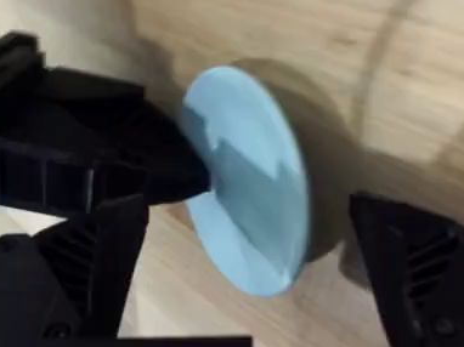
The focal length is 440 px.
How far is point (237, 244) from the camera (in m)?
0.23
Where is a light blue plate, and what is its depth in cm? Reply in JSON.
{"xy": [253, 211], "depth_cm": 21.9}
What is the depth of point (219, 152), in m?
0.23
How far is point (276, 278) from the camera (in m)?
0.20
